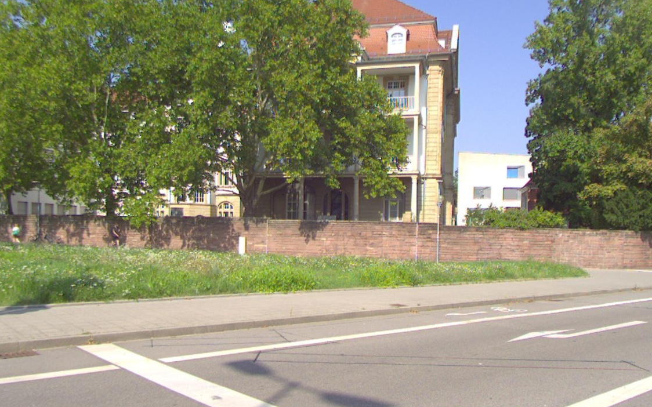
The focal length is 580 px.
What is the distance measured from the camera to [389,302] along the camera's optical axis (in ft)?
43.6

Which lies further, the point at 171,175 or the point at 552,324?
the point at 171,175

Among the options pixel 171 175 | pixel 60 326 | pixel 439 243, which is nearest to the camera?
pixel 60 326

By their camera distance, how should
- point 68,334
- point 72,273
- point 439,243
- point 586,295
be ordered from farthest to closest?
1. point 439,243
2. point 586,295
3. point 72,273
4. point 68,334

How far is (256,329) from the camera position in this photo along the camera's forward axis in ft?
31.9

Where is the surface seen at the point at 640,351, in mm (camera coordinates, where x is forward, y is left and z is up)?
(8463, -4512, -2062)

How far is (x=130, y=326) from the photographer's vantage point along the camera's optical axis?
29.4 ft

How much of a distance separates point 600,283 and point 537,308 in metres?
8.14

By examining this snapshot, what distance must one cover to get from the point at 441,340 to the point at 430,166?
125ft

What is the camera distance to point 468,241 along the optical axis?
34.0 m

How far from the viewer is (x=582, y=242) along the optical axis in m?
35.1

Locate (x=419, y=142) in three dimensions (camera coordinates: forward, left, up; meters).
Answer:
(46.99, -7.35, 4.63)

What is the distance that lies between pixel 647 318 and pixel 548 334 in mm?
3796

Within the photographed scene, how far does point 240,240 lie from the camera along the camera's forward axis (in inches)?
1418

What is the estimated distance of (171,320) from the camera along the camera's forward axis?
969 centimetres

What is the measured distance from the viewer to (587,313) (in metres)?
13.2

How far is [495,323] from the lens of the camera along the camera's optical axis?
11.1 meters

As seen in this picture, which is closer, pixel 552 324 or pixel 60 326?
pixel 60 326

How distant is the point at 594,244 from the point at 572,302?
2190 centimetres

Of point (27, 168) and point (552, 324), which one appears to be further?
point (27, 168)

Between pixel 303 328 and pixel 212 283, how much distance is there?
407cm

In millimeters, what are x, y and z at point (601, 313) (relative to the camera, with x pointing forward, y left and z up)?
(13116, -6113, -2389)

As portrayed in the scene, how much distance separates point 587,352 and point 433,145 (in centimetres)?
3924
